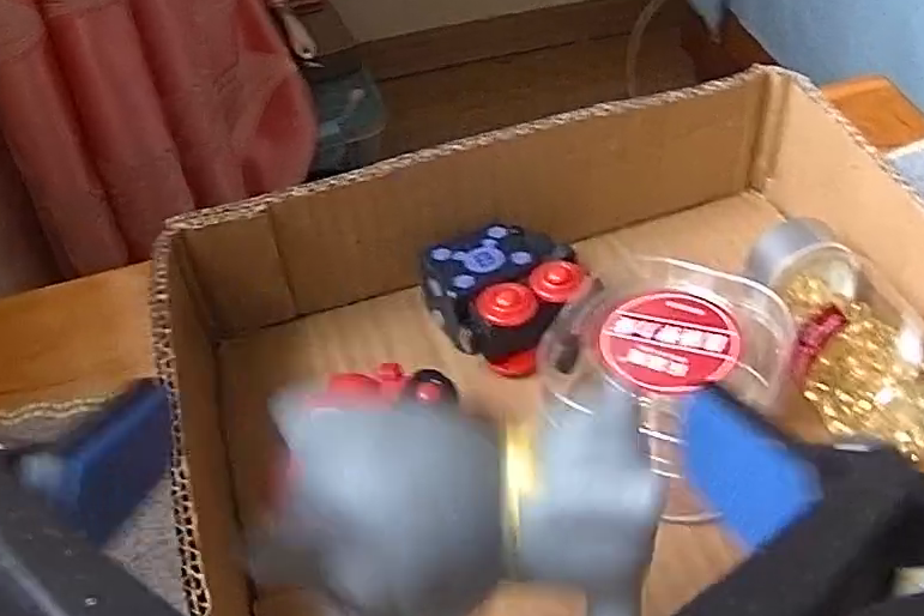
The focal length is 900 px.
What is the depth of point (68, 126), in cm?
62.6
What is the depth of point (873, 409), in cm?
25.3
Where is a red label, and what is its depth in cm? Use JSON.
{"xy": [669, 340], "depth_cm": 26.5}
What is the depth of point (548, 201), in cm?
34.5
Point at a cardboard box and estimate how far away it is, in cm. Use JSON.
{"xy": [290, 287], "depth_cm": 33.1}
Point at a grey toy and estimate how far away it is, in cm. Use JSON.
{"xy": [410, 508], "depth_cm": 11.4}
